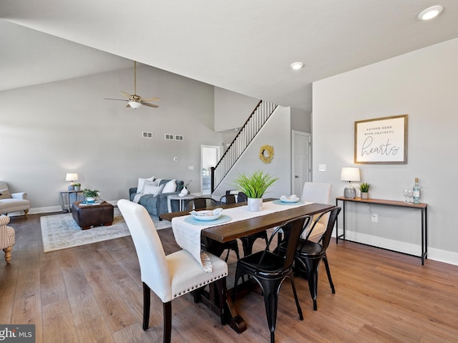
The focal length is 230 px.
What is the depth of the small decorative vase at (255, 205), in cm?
232.4
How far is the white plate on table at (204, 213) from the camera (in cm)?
194.5
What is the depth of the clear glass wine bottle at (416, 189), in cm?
305.9
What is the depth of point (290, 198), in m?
2.75
